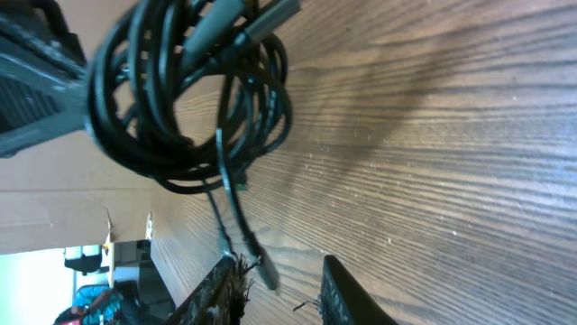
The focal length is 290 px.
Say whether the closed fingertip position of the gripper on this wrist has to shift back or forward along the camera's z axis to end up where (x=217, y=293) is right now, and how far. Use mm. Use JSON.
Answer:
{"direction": "back", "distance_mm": 29}

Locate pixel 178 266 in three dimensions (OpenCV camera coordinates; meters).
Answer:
(-0.218, 0.215, 0.594)

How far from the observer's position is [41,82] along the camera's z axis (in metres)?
0.12

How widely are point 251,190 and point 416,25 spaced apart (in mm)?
235

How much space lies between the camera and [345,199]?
8.70 inches

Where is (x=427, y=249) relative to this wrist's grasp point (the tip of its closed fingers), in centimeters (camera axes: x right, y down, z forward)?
(8.1, 1.6, 7.2)

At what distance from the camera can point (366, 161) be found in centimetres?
20.5

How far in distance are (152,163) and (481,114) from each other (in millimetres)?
163

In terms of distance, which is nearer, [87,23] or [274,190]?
[274,190]

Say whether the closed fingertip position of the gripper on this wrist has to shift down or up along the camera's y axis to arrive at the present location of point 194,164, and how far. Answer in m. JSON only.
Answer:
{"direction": "up", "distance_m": 0.033}

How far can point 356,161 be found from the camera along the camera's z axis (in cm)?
21.2

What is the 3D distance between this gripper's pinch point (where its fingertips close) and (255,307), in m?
0.27

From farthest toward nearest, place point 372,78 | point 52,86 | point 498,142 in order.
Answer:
point 372,78, point 498,142, point 52,86

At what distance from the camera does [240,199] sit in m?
0.37

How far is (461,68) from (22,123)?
0.727 ft

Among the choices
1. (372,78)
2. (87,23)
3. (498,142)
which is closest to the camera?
(498,142)

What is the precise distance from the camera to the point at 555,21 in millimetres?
123

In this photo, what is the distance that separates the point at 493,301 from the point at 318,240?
0.13 m

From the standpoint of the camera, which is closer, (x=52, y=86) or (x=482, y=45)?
(x=52, y=86)

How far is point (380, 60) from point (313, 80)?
2.77 inches

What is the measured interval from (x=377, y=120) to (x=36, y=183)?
0.84m

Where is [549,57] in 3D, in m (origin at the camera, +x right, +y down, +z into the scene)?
(0.113, -0.044, 0.125)

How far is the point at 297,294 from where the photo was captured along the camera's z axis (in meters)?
0.27

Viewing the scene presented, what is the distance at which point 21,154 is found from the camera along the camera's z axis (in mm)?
681

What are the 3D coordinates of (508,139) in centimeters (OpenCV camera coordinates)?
(10.5, -1.0, 13.6)

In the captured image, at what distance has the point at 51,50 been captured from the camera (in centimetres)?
12.3
